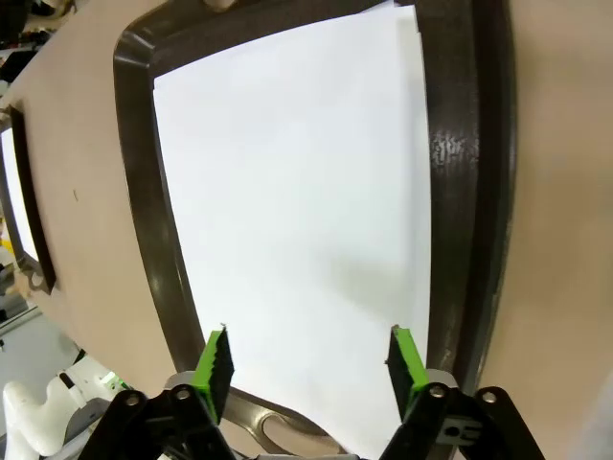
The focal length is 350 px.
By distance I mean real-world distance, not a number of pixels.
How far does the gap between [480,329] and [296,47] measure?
199 millimetres

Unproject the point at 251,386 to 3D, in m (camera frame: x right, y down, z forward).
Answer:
(-0.059, 0.147, 0.326)

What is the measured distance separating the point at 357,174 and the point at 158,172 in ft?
0.591

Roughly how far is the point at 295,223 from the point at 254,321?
0.342 feet

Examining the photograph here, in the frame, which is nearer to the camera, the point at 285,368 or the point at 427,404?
the point at 427,404

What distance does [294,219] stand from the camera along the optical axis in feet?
0.757

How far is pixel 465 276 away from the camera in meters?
0.183

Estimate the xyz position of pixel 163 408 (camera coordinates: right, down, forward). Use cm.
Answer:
(-4.6, 5.3, 9.4)

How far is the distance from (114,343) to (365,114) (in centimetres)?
54.0

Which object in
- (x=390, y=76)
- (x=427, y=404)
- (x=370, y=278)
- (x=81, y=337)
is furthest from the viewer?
(x=81, y=337)

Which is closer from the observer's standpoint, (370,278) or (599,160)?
(599,160)

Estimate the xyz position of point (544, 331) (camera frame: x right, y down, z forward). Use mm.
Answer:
(143, 55, 172)

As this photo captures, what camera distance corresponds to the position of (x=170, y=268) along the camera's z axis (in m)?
0.309

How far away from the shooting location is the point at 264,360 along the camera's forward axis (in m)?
0.299

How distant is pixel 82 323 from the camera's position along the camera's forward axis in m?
0.565

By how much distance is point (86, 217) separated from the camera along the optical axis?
15.71 inches

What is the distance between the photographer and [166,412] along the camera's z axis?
9.3 cm

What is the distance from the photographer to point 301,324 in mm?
260

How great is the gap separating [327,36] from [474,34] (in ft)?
0.272

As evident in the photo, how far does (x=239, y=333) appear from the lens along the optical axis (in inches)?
11.91

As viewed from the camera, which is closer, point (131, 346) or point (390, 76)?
point (390, 76)

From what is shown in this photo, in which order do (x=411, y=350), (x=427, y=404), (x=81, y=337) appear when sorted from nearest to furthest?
1. (x=427, y=404)
2. (x=411, y=350)
3. (x=81, y=337)

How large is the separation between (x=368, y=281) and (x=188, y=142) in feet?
0.563
